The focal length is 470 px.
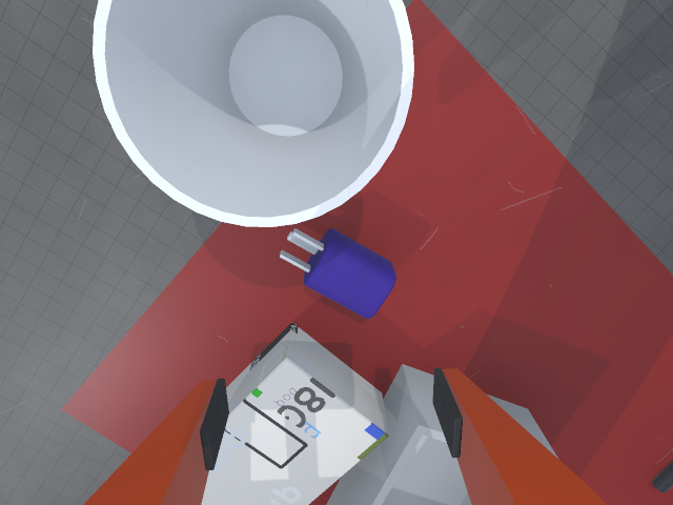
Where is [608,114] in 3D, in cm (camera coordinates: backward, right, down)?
(-22.5, 13.0, -6.6)

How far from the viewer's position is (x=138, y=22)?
12.9cm

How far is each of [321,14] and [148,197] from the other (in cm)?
12.0

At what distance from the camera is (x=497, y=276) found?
0.826ft

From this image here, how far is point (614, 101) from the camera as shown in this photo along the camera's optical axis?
0.731 ft

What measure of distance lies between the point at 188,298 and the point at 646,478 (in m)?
0.31

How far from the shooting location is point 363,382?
26.7 cm

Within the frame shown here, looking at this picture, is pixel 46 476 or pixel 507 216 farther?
pixel 46 476

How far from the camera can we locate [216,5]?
0.16 m

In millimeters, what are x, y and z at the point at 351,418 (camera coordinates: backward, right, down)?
(-236, 8, 83)

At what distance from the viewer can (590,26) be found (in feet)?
0.69

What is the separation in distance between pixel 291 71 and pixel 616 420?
0.28 m

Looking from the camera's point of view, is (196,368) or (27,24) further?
(196,368)

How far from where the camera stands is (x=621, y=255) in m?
0.25

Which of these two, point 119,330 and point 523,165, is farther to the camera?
point 119,330

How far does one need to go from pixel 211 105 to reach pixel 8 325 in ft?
0.58

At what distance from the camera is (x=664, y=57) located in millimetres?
216
